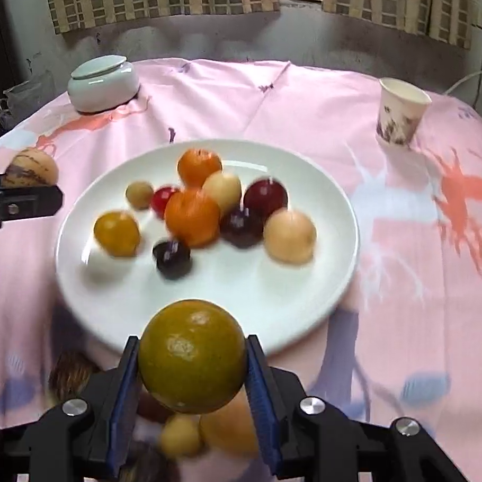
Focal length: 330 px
Q1. Consider two claims. First: the paper cup at [406, 104] is farther from the lens than the green-yellow fruit at [192, 353]. Second: the green-yellow fruit at [192, 353] is farther from the lens than the paper cup at [406, 104]. Which one is wrong, the first claim or the second claim?
A1. The second claim.

Q2. Suppose I rotate this shot 90° clockwise to make it portrait. Will the green-yellow fruit at [192, 353] sit lower or higher in the frame than the paper cup at [406, 104]?
A2. Higher.

Q3. In a horizontally flipped copy of this photo, which side of the paper cup at [406, 104] would the green-yellow fruit at [192, 353] be on: left or right?
A3. Right.

